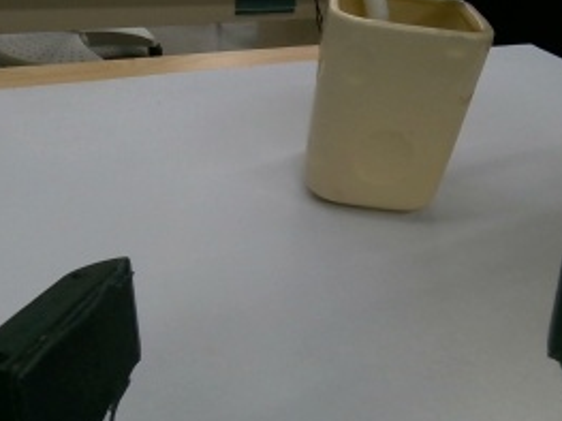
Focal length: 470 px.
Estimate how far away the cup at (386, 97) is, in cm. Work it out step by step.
True span ≈ 7.8 cm
Edges: (316, 86), (463, 110)
Apparent span = √((463 − 316)² + (110 − 86)²) = 149 px
Distance from the camera = focal length × true span ÷ apparent span = 470 × 7.8 ÷ 149 = 24.6 cm
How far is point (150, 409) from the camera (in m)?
0.179
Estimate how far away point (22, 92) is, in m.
0.355
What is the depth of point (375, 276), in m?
0.247
